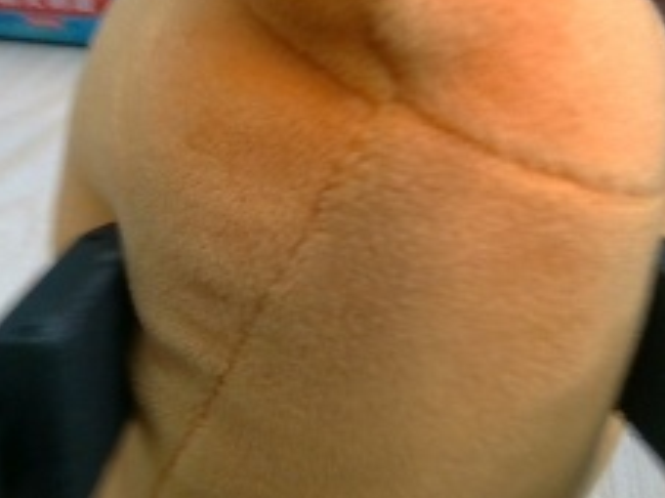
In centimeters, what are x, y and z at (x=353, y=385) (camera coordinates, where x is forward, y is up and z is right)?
(6.9, -1.5, 0.2)

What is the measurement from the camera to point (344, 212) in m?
0.064

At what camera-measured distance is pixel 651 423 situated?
85 millimetres

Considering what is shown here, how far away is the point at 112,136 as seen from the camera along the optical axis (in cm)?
7.7

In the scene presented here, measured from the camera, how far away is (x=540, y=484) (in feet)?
0.249

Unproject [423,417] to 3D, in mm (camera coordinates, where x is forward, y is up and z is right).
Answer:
(69, -18, 10)

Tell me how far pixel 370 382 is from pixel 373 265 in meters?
0.013

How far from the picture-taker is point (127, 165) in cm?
7.4

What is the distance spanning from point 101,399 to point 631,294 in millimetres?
61

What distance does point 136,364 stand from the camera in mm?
81

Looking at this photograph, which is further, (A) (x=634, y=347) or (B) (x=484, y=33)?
(A) (x=634, y=347)

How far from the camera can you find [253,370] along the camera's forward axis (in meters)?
0.071

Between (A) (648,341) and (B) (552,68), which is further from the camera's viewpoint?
(A) (648,341)

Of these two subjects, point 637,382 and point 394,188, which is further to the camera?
point 637,382

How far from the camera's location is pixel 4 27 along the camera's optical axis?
252 mm

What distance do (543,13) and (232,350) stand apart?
0.157ft

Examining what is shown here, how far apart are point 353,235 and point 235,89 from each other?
0.78 inches

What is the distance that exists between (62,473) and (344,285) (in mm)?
36

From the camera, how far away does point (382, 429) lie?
0.070 meters

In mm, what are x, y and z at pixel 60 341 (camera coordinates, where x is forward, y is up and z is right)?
(63, -9, -27)
